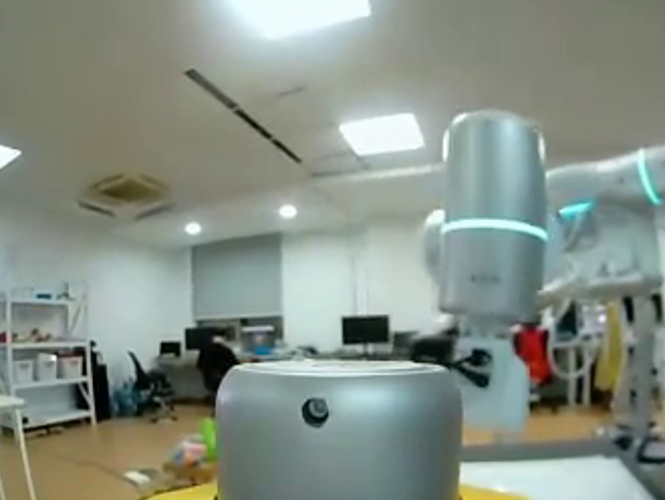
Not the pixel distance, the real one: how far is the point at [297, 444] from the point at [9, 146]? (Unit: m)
I'd say 3.99m.
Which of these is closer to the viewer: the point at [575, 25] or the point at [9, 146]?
The point at [575, 25] is closest.
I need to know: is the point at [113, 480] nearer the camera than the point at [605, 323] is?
yes
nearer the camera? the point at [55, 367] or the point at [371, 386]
The point at [371, 386] is nearer.
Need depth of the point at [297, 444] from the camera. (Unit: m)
Close to 0.07m.
